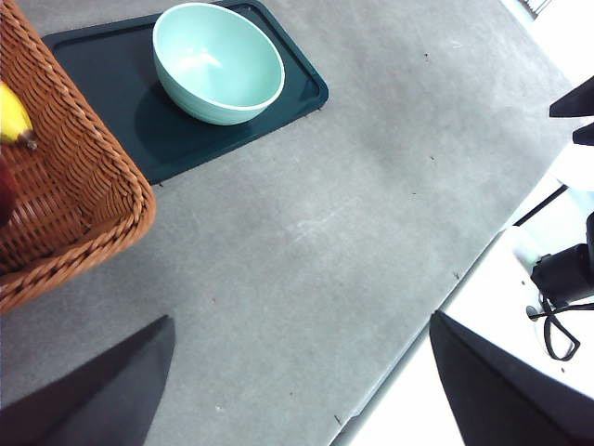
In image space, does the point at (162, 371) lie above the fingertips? no
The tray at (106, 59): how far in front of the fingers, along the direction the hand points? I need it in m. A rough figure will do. ~0.31 m
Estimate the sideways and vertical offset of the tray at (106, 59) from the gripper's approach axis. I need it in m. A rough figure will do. 0.18 m to the left, then 0.08 m up
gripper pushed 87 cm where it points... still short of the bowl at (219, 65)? no
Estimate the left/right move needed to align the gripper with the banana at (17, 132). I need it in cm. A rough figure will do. 20 cm to the left
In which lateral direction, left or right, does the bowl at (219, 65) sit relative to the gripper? left
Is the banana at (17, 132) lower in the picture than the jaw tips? no
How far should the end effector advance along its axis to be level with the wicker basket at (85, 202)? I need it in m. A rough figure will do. ~0.20 m
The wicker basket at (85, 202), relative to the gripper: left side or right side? left
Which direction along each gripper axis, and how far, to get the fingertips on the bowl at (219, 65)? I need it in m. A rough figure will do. 0.09 m to the left, then 0.07 m up, then 0.36 m forward
